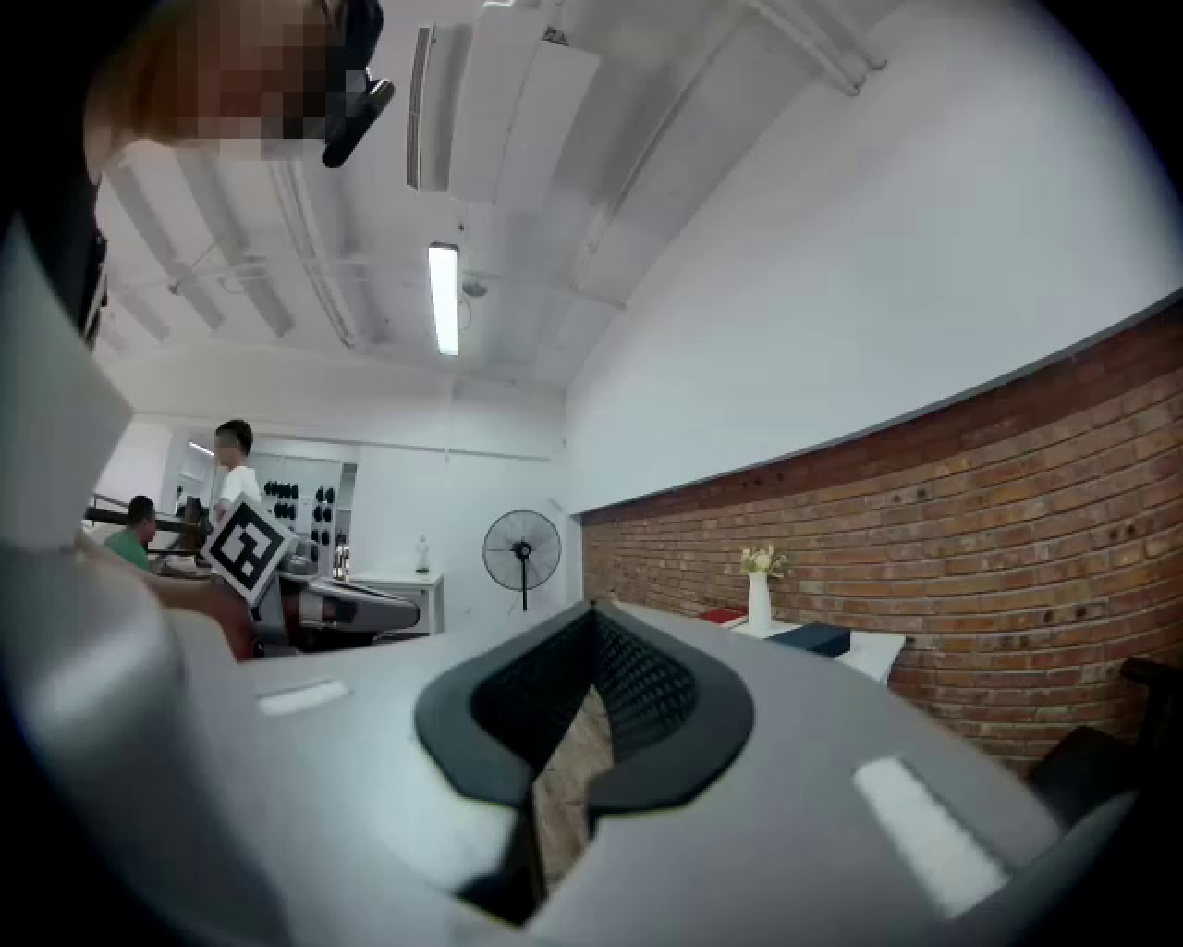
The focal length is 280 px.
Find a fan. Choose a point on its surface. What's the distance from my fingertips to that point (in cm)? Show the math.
Where the fingertips would meet: pixel (579, 597), depth ≈ 10.7 cm
Fan: pixel (524, 548), depth ≈ 266.7 cm
Forward = object depth - fingertip depth = 266.7 - 10.7 = 256.0 cm
Right of the fingertips ≈ -72.5 cm
Down from the fingertips ≈ 76.4 cm
Straight-line distance = √(forward² + right² + down²) = √(256.0² + (-72.5)² + 76.4²) = 276.8 cm
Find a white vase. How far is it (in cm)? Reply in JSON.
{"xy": [758, 579], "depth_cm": 98.7}
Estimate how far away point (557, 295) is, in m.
2.258
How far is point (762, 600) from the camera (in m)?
0.961
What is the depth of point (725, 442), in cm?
120.5
